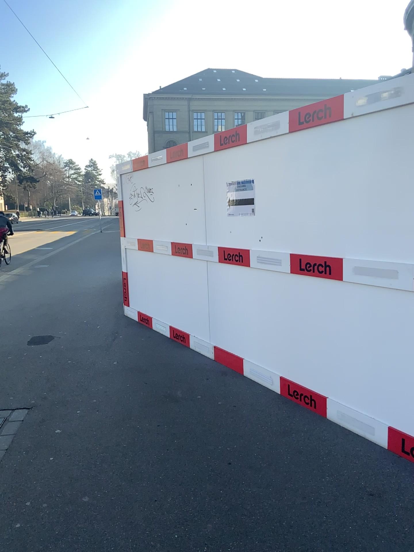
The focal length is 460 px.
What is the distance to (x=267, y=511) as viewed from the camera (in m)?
2.24

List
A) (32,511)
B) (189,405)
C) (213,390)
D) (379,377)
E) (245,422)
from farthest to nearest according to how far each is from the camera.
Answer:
(213,390) > (189,405) > (245,422) > (379,377) > (32,511)

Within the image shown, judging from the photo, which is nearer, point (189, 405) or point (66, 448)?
point (66, 448)

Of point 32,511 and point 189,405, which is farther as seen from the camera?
point 189,405

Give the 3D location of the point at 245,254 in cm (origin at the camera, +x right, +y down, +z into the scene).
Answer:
(34, -13, 387)

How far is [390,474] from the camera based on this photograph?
249 centimetres

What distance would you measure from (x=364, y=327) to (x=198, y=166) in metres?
2.32

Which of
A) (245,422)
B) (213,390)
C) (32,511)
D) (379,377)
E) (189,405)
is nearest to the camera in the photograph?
(32,511)

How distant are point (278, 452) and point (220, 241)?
2.01 metres

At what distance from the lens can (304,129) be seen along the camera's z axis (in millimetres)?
3113

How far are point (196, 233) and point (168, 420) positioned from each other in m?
1.96

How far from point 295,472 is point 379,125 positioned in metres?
2.03

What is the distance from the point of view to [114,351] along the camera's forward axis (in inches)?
193

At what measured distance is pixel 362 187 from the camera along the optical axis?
9.04 ft

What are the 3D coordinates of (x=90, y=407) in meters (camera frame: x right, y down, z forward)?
(-0.89, 1.05, 3.51)

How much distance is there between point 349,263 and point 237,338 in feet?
5.05

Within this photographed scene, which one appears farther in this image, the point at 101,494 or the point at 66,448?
the point at 66,448

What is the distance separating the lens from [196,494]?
2.41 m

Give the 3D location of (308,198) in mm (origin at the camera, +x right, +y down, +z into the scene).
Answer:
(706, -494, 3158)

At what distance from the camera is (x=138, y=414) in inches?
133

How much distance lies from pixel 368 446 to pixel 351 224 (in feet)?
4.46

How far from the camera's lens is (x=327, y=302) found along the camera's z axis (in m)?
3.10

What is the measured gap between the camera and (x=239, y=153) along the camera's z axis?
12.5ft
